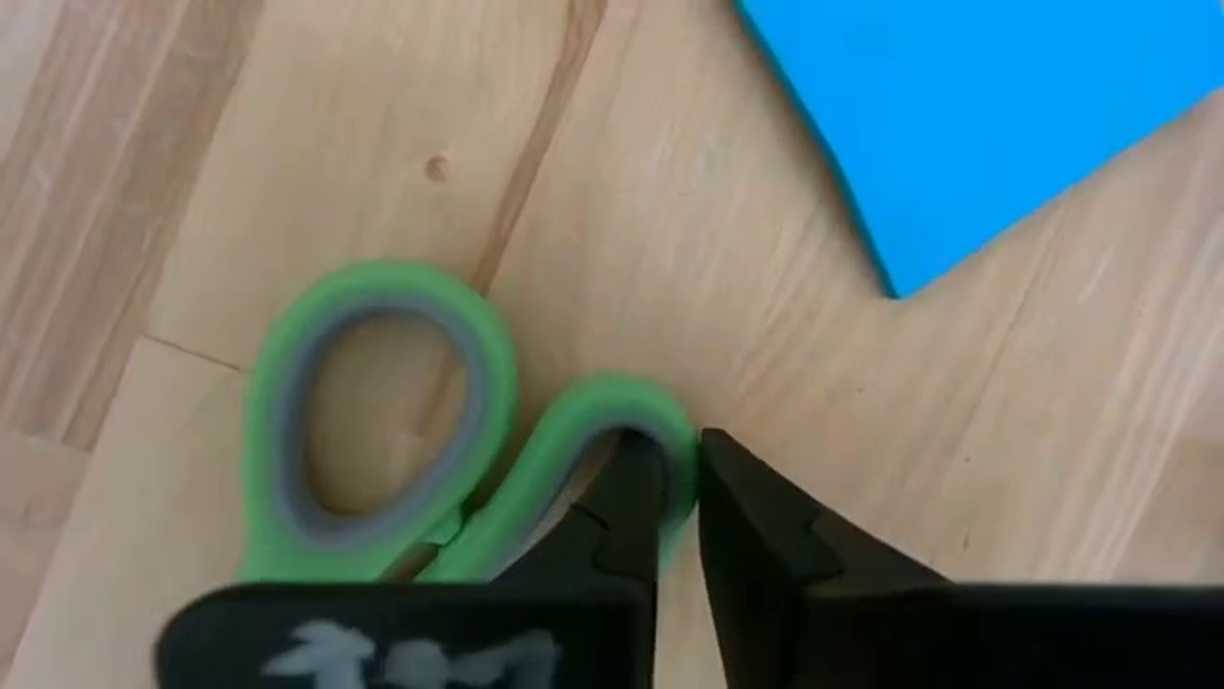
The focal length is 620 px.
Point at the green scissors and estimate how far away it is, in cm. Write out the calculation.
Pixel: (312, 544)
Edges: (245, 421), (687, 421)
Size in pixels = 687 - 245 = 442 px
Physical size ~ 7.0 cm
Depth = focal length * physical size / size in pixels = 620 * 7.0 / 442 = 9.8 cm
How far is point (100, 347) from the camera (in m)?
0.094
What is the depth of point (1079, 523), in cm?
12.5
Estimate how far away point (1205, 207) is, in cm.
12.0
